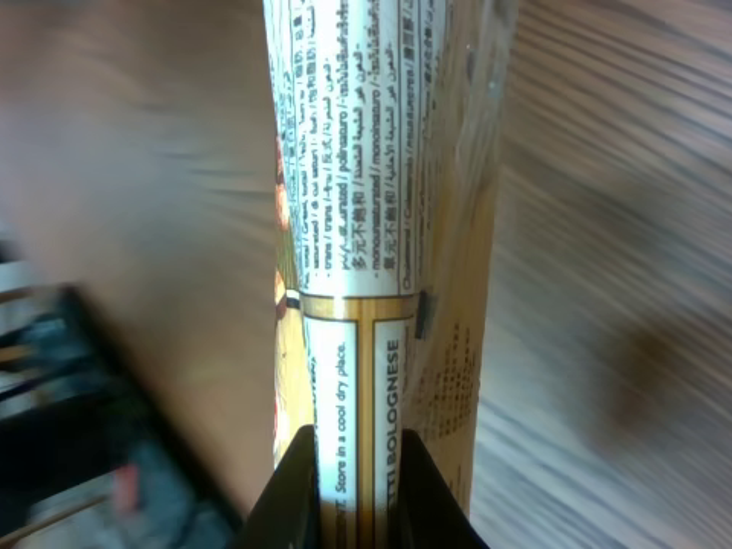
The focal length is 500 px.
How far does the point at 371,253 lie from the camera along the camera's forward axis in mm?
69

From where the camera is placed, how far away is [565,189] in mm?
194

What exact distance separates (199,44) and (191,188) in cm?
9.0

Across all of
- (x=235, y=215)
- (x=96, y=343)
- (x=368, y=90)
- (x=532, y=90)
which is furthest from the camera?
(x=96, y=343)

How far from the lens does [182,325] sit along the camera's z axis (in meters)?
0.354

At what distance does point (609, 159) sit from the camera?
0.601 feet

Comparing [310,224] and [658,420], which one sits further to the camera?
[658,420]

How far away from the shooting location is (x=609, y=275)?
0.615 feet

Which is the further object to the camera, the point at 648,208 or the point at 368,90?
the point at 648,208

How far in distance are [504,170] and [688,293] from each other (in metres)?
0.083

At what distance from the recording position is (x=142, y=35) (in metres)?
0.346

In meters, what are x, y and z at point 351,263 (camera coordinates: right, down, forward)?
(-0.002, -0.002, 0.069)

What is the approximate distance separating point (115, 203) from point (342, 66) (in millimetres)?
380

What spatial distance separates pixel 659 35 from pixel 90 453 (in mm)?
414

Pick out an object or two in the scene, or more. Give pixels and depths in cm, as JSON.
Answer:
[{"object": "printed packet", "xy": [357, 229], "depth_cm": 6.8}]

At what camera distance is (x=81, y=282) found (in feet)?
1.428

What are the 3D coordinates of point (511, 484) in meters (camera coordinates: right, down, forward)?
(0.065, 0.093, 0.219)

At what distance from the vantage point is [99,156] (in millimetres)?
395
